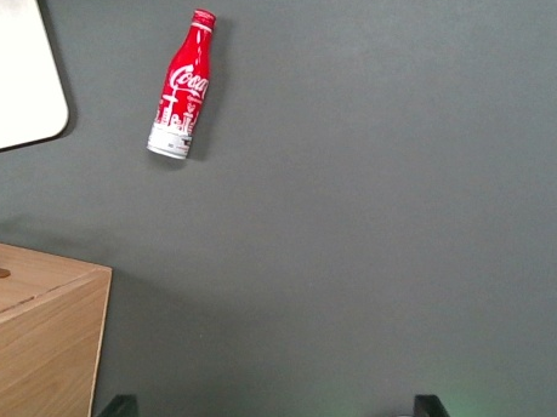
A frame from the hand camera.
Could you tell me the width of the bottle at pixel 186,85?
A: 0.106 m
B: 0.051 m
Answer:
B
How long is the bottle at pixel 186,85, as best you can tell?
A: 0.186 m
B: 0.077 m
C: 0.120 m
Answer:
A
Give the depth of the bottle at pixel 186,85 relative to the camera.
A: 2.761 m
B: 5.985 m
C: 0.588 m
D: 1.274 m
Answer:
C
